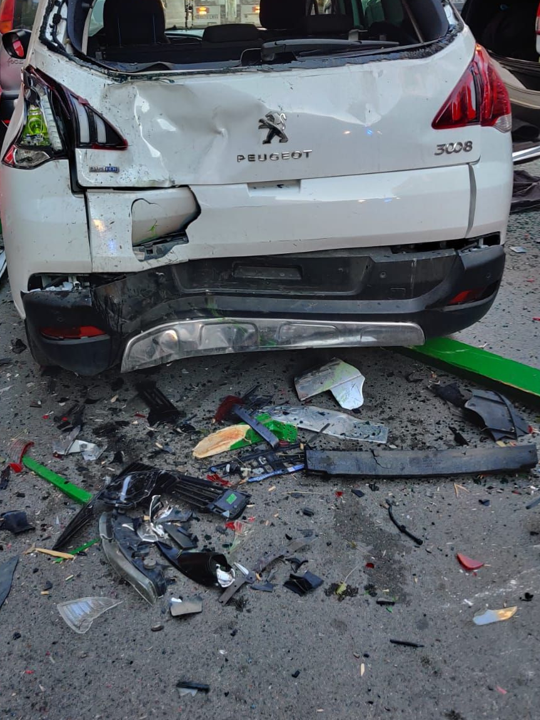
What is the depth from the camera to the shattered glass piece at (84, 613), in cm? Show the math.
Edges: (57, 605), (117, 605)
Actual size across the view ≈ 18.7 cm
Size in pixels = 117 − 57 = 60 px
Focal length ≈ 750 px
Distance from the camera = focal length × actual size / size in pixels = 750 × 18.7 / 60 = 233.8 cm
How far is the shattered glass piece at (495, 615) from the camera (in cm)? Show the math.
Edges: (472, 619), (516, 612)
Actual size across the view ≈ 13.3 cm
Size in pixels = √((516 − 472)² + (619 − 612)²) = 45 px
Distance from the camera = focal length × actual size / size in pixels = 750 × 13.3 / 45 = 221.7 cm
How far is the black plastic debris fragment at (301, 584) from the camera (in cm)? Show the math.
Edges: (289, 575), (315, 589)
Actual size across the view ≈ 9.6 cm
Size in pixels = √((315 − 289)² + (589 − 575)²) = 30 px
Distance from the camera = focal length × actual size / size in pixels = 750 × 9.6 / 30 = 240.0 cm
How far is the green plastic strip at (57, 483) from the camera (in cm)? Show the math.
Edges: (22, 461), (89, 501)
Actual size across the view ≈ 30.8 cm
Size in pixels = √((89 − 22)² + (501 − 461)²) = 78 px
Distance from the camera = focal length × actual size / size in pixels = 750 × 30.8 / 78 = 296.2 cm
